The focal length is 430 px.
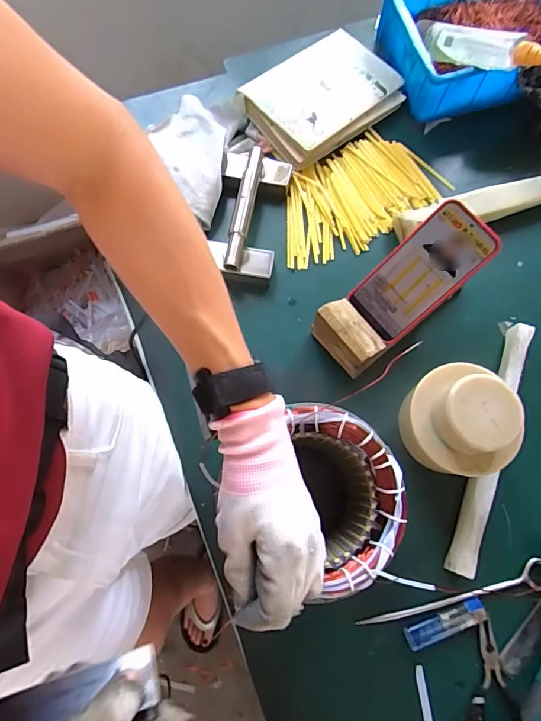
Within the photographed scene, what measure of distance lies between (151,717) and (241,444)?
0.559 ft

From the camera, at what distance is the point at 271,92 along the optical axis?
603 millimetres

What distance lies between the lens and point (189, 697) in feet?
3.37

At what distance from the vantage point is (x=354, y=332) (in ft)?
1.63

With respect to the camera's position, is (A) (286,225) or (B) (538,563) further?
(A) (286,225)

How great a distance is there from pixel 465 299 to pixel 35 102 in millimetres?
517

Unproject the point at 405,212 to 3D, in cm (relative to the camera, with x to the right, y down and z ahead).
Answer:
(18.2, -20.1, 58.9)

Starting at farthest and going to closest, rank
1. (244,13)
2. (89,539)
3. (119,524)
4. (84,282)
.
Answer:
1. (244,13)
2. (84,282)
3. (119,524)
4. (89,539)

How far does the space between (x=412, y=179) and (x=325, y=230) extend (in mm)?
146

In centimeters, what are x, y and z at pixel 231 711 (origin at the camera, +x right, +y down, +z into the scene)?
(-9.2, 82.3, 102.0)

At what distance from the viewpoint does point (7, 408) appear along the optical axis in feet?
0.90

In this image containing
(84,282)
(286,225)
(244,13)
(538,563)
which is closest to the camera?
(538,563)

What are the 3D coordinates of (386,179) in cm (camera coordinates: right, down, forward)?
(16.2, -25.3, 60.9)

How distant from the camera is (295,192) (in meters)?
0.61

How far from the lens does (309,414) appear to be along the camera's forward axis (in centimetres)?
35.6

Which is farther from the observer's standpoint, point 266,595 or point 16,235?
point 16,235

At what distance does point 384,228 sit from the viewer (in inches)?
23.54

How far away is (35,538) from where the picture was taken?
30.0 cm

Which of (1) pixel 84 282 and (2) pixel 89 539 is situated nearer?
(2) pixel 89 539

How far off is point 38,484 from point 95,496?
59 millimetres

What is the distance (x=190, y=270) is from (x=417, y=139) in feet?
1.77

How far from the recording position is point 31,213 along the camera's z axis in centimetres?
119.6

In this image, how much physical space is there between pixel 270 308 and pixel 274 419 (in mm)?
289
